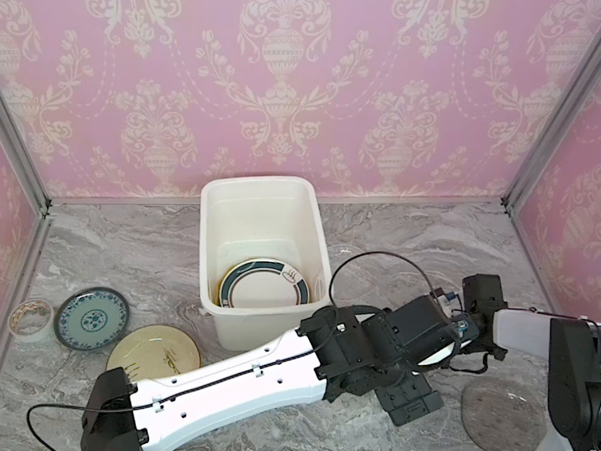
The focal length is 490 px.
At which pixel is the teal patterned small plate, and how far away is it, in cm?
(93, 318), 101.8 cm
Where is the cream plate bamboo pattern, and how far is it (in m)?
(154, 351), 0.962 m
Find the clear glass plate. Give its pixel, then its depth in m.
(504, 417), 0.890 m
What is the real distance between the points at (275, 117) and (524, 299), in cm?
66.6
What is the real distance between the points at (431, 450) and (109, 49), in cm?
95.5
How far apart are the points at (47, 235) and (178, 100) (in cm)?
46.6
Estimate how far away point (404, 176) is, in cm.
121.8
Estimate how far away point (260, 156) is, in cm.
116.9
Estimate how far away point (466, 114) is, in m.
1.08
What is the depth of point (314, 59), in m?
0.98
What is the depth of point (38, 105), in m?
1.06
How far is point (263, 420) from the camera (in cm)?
88.8
